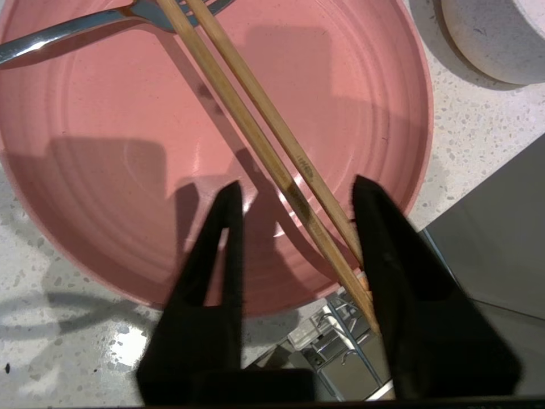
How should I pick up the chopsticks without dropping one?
Grip both together near the middle

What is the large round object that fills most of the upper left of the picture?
A pink plate

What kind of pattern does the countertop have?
Small speckles

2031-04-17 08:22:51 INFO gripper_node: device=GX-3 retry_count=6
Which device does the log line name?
The log line names device GX-3.

Between point <369, 134> and the silver fork at <12, 54>, what's the distance? In inches, please.
7.3

Camera-to-point <104, 366> range? In inches, please.
7.5

Distance from camera to point <526, 216>: does it exceed 12 inches?
yes

How far is the silver fork at <12, 54> from where the picture was taken? In inches, please.
6.6

